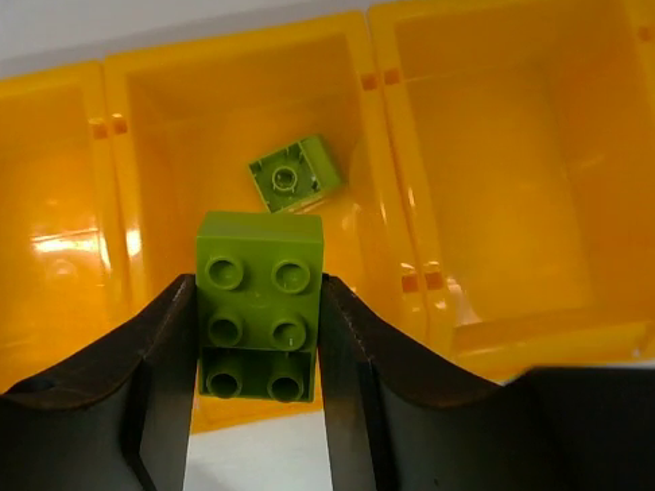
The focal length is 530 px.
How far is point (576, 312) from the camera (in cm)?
27.2
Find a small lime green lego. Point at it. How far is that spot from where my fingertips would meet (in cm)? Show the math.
Where the fingertips would meet: pixel (257, 286), depth ≈ 14.9 cm
Small lime green lego: pixel (259, 261), depth ≈ 13.0 cm
Forward = object depth - fingertip depth = 13.0 - 14.9 = -1.9 cm
Right of the fingertips ≈ 0.1 cm
Down from the fingertips ≈ -0.9 cm
Distance = √(forward² + right² + down²) = √((-1.9)² + 0.1² + (-0.9)²) = 2.1 cm
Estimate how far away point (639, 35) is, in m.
0.224
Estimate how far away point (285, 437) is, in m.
0.286
